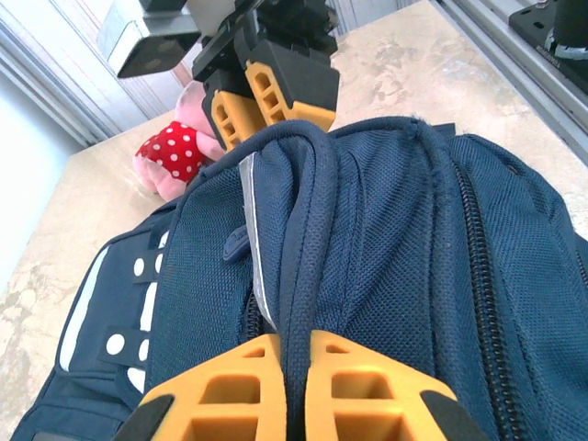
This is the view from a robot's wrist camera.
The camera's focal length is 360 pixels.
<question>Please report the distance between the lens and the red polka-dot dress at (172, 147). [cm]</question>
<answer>44.8 cm</answer>
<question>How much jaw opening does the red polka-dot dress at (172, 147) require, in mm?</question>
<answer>69 mm</answer>
